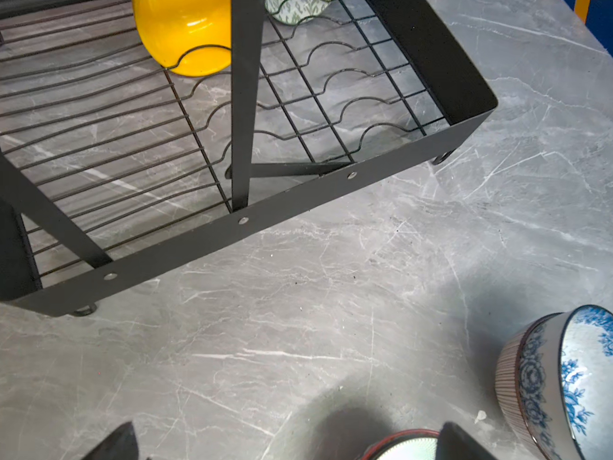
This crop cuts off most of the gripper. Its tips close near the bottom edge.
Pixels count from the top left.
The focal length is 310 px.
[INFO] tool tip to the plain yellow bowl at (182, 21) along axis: 12.0 in
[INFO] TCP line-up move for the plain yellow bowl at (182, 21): Left by 3.9 in; up by 5.9 in
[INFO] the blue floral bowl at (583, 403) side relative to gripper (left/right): Right
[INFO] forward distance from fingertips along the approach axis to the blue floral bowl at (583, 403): 4.5 in
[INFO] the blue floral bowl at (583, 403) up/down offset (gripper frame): Down by 4.8 in
